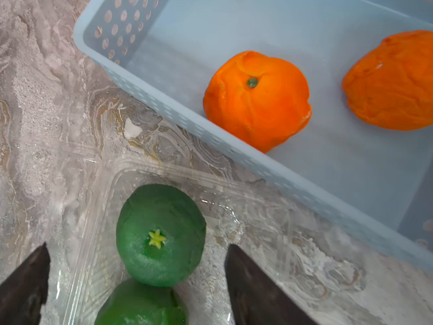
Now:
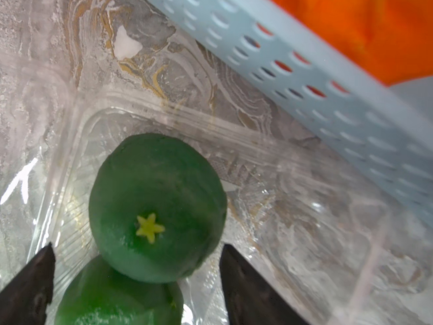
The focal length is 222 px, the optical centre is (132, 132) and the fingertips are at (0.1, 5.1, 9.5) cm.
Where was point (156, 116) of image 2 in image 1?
[155, 171]
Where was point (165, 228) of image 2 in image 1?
[167, 237]
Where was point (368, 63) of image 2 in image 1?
[256, 134]
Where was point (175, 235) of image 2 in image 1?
[172, 243]
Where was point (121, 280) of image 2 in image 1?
[141, 287]
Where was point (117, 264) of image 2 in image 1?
[137, 270]
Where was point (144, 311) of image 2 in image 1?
[158, 309]
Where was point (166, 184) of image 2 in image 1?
[164, 210]
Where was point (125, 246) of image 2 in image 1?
[142, 254]
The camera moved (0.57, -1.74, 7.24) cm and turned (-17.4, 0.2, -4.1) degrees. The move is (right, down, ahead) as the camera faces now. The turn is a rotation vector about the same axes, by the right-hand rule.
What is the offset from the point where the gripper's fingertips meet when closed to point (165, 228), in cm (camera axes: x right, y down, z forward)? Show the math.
Same point in image 1: (167, 237)
Lens distortion: small
With the camera's turn undone = (167, 237) rotated by (17.4, -0.2, 4.1) degrees = (159, 165)
Shift in y = 165 - 228 = -63 px
Pixels from centre = 165 - 132 = 33 px
Depth = (focal length * move down - pixels from centre * move ahead) / shift = (222 * (-1.74) - 33 * 7.24) / (-63) = (-386.28 - 238.92) / (-63) = -625.2 / (-63) = 9.9 cm
Right of the camera: about 1.5 cm
Down from the camera: about 4.0 cm
From the fingertips = (right, down, depth) - fingertips = (1.5, 4.0, 9.9) - (0.1, 5.1, 9.5) = (1.4, -1.1, 0.4) cm
Between the fingers? maybe
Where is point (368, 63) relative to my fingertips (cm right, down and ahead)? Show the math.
Same point in image 1: (256, 134)
Lens distortion: small
With the camera's turn undone = (256, 134) rotated by (17.4, -0.2, 4.1) degrees = (262, 74)
Shift in x = 262 - 368 = -106 px
Pixels from centre = 262 - 132 = 130 px
Depth = (focal length * move right - pixels from centre * move ahead) / shift = (222 * 0.57 - 130 * 7.24) / (-106) = (126.54 - 941.2) / (-106) = -814.66 / (-106) = 7.7 cm
Right of the camera: about 8.2 cm
Down from the camera: about -2.2 cm
From the fingertips = (right, down, depth) - fingertips = (8.2, -2.2, 7.7) - (0.1, 5.1, 9.5) = (8.1, -7.3, -1.8) cm
Between the fingers? no
